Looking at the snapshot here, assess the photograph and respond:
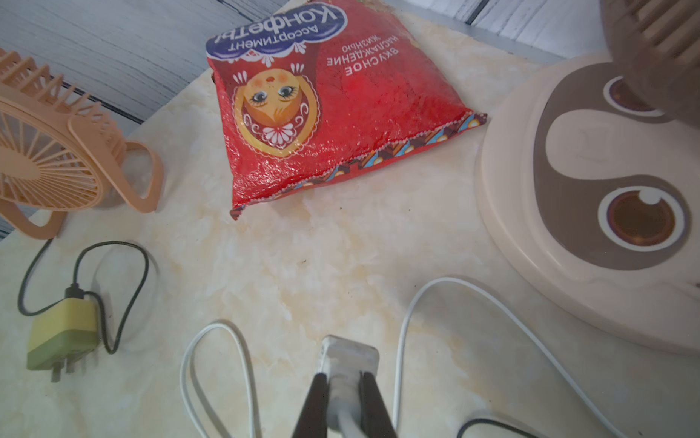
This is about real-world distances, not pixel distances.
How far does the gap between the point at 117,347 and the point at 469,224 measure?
0.301 metres

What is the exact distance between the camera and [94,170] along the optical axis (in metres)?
0.232

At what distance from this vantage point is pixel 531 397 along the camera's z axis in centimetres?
14.7

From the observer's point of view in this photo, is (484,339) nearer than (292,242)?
Yes

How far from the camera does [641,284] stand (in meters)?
0.141

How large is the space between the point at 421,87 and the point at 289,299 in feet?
0.622

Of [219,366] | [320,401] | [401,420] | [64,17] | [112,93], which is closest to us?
[320,401]

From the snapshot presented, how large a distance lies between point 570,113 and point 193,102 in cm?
39.0

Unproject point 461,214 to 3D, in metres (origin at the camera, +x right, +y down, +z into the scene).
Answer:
(0.085, -0.003, 0.197)

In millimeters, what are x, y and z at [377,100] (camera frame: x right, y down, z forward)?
(21, -87, 204)

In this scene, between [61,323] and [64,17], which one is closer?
[61,323]

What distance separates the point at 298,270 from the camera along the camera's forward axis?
20.8 centimetres

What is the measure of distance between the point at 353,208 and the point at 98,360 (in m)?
0.258

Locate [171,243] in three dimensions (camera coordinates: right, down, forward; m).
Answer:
(-0.178, 0.023, 0.248)

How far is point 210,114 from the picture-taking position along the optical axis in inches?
12.07

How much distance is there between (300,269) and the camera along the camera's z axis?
20.8 cm

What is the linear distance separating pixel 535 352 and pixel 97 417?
1.084ft

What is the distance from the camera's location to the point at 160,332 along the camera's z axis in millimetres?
214

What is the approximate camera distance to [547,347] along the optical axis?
155 millimetres

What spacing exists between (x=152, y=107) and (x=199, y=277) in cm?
28.5

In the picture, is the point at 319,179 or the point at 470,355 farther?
the point at 319,179

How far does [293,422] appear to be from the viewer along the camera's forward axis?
0.546 ft

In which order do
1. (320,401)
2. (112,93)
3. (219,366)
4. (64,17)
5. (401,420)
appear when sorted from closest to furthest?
(320,401)
(401,420)
(219,366)
(64,17)
(112,93)
